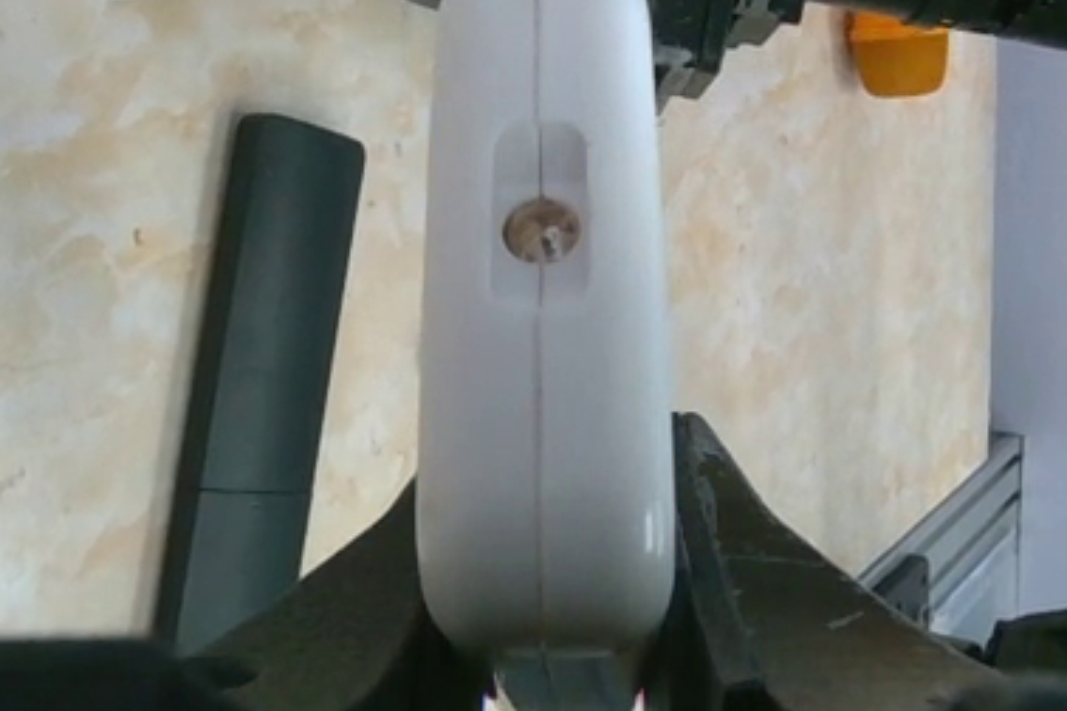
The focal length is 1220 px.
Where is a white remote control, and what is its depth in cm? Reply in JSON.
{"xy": [543, 478], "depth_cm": 8.5}
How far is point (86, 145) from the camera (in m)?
0.276
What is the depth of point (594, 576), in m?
0.084
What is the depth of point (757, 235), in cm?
54.7
